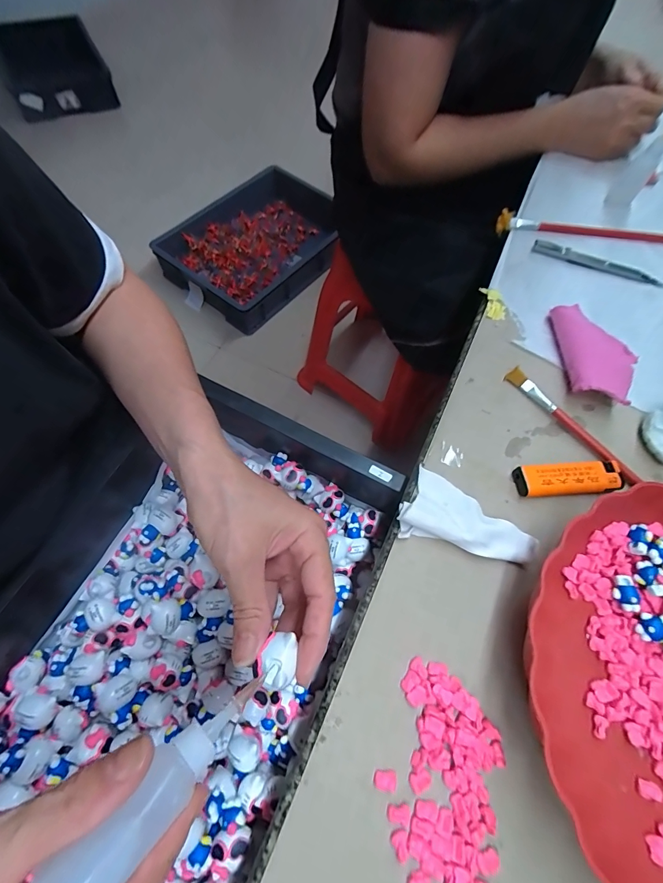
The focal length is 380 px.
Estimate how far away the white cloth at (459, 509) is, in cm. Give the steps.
Endpoints: (405, 502), (529, 561)
Actual span ≈ 9.7 cm
Span in the image = √((529 − 405)² + (561 − 502)²) = 137 px
Depth = focal length × actual span / span in the image = 380 × 9.7 / 137 = 26.9 cm
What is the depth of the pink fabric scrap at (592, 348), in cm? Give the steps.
Endpoints: (547, 317), (631, 386)
Actual span ≈ 9.7 cm
Span in the image = √((631 − 547)² + (386 − 317)²) = 109 px
Depth = focal length × actual span / span in the image = 380 × 9.7 / 109 = 33.8 cm
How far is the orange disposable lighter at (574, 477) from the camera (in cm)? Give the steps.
Endpoints: (513, 482), (621, 476)
Actual span ≈ 8.2 cm
Span in the image = √((621 − 513)² + (482 − 476)²) = 108 px
Depth = focal length × actual span / span in the image = 380 × 8.2 / 108 = 28.9 cm
